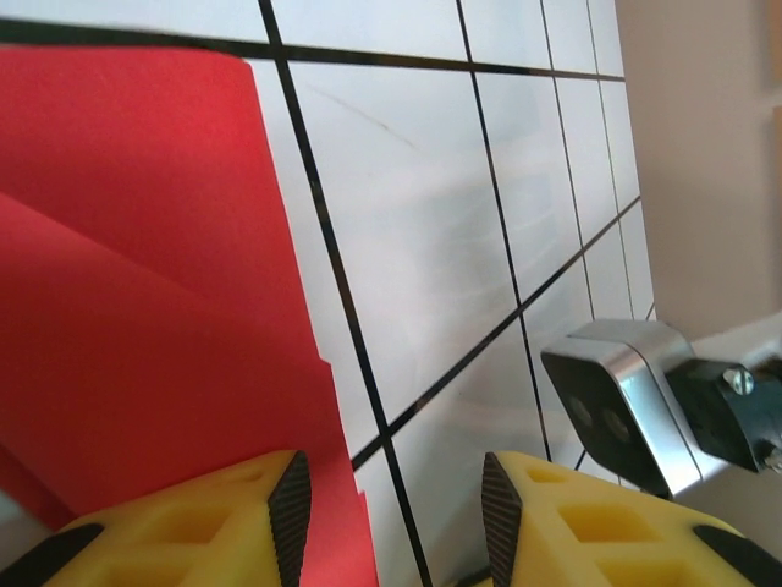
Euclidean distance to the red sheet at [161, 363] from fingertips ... 0.048 m
